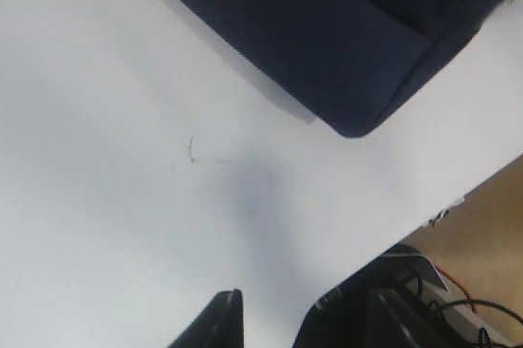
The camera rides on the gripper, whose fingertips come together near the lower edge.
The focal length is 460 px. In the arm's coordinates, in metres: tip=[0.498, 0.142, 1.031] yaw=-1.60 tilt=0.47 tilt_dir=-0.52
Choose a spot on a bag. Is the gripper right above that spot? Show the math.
Bag: at (346, 47)
Going straight down, the gripper lands at: (225, 259)
Error right in the image ≈ 0.051 m
Error up in the image ≈ 0.126 m
Image right, in the arm's axes = (cos(yaw), sin(yaw)) = (cos(-1.60), sin(-1.60)) = (-0.029, -1.000)
Image up, in the arm's axes = (-sin(yaw), cos(yaw)) = (1.000, -0.029)
Move = error right · image right + error up · image up = 0.051 · (-0.029, -1.000) + 0.126 · (1.000, -0.029) = (0.125, -0.055) m
New position = tip + move = (0.498, 0.142) + (0.125, -0.055) = (0.623, 0.087) m
Distance to move = √(0.125² + (-0.055)²) = 0.137 m
Lined up (within 0.02 m)? 0.137 ≥ 0.02, so no
